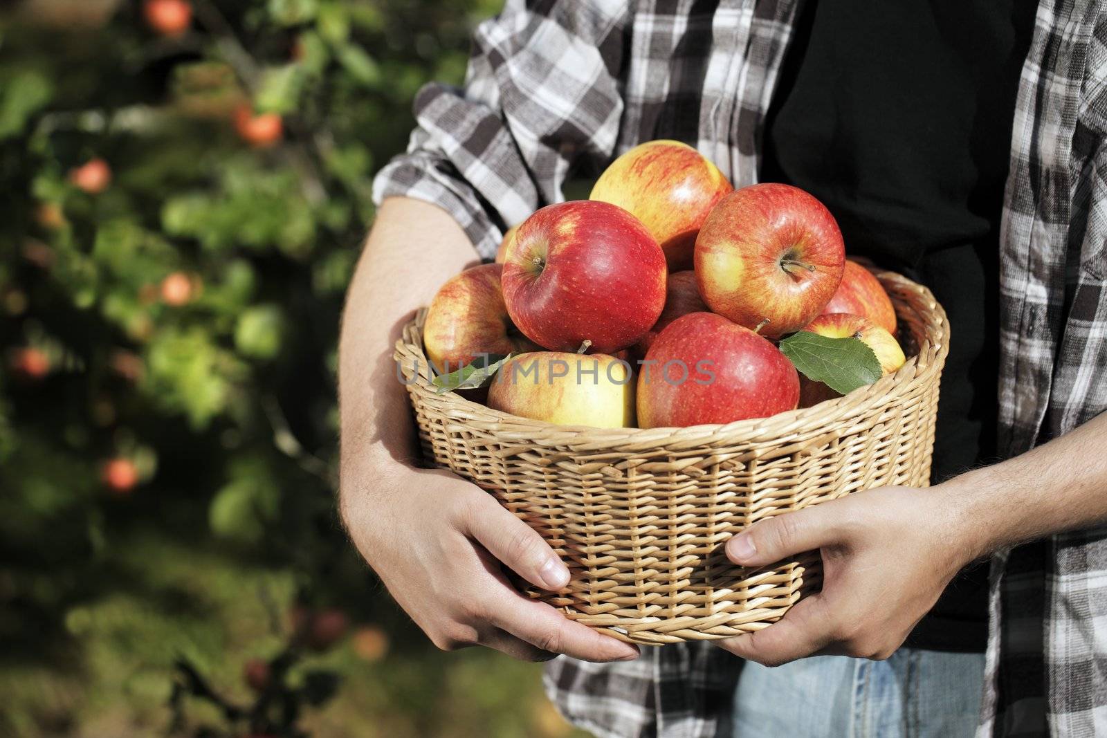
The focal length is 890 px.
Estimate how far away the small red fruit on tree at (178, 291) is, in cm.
230.9
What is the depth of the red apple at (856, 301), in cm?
123.2
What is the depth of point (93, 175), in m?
2.225
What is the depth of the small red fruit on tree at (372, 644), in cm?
262.7
